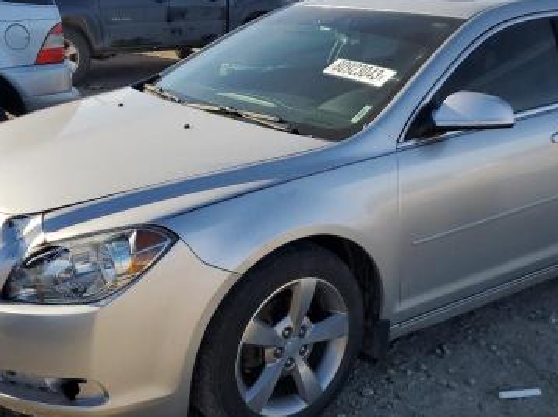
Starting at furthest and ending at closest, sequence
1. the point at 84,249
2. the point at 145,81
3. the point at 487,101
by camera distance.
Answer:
the point at 145,81 > the point at 487,101 > the point at 84,249

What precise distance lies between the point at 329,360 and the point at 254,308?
0.52m

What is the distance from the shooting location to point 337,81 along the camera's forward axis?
3681mm

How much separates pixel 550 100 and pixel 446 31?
0.68 meters

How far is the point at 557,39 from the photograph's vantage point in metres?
4.06

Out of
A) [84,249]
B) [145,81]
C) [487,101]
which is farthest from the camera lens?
[145,81]

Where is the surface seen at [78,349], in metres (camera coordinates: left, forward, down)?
(0.64, 2.69, 0.45)

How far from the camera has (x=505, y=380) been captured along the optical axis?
3667 millimetres

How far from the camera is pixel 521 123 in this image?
3.76m

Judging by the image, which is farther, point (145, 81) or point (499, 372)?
point (145, 81)

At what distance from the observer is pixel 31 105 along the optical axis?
6.21 metres

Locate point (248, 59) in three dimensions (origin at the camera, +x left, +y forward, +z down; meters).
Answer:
(0.15, 4.16, -0.75)

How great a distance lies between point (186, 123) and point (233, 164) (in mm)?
586

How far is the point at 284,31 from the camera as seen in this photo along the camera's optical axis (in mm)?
4283

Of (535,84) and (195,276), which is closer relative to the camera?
(195,276)

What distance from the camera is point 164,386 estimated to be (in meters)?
2.83

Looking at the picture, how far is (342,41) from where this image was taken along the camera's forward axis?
13.0 ft

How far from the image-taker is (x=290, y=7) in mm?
4608

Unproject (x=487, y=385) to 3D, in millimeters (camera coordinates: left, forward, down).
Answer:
(-912, 3618, 774)

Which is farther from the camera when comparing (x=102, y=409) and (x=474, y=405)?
(x=474, y=405)

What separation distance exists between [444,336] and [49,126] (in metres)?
2.12

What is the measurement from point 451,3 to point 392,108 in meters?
0.91

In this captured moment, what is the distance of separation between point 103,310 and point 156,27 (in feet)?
32.3
